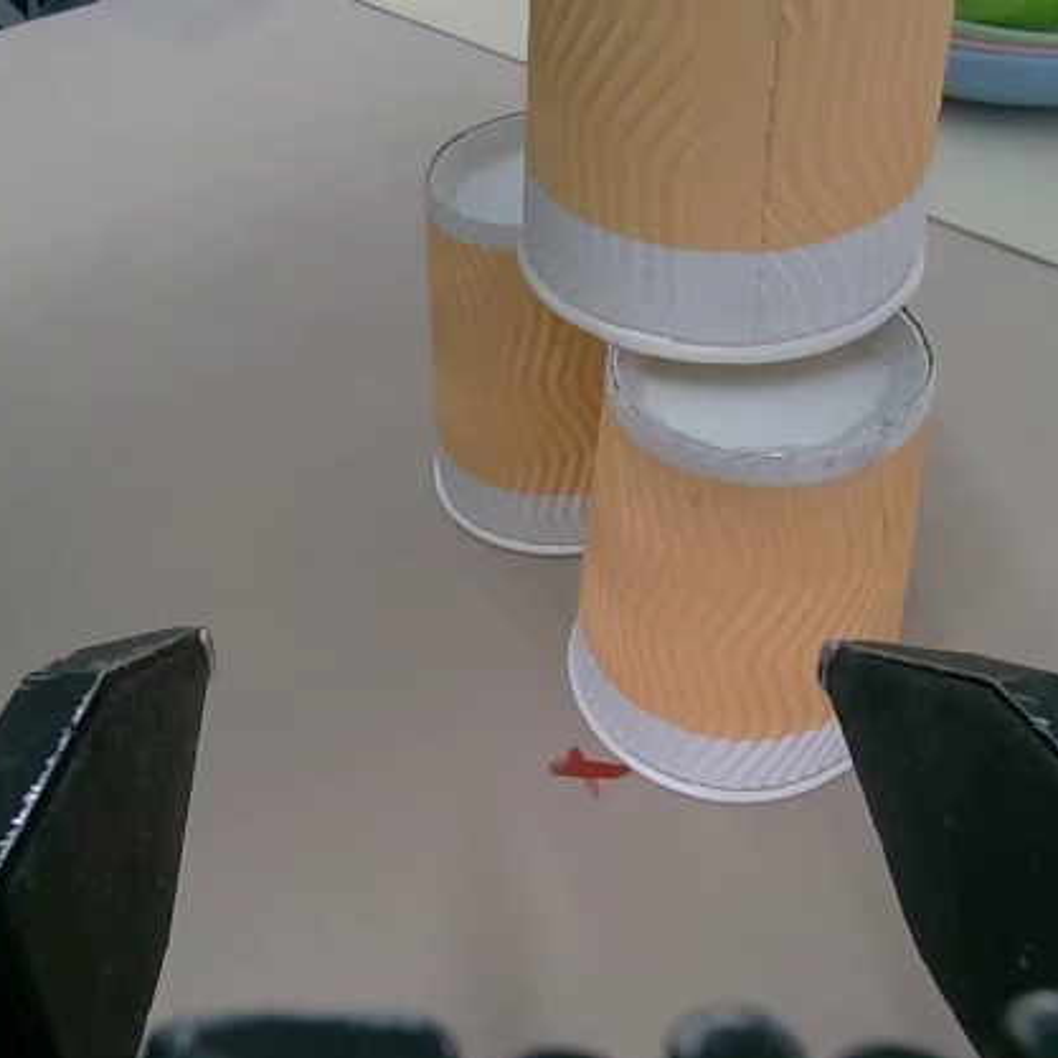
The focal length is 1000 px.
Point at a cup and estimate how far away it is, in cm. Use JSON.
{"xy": [757, 488], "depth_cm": 15.6}
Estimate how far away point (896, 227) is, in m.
0.151
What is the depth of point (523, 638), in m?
0.245
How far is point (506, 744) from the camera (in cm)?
22.6
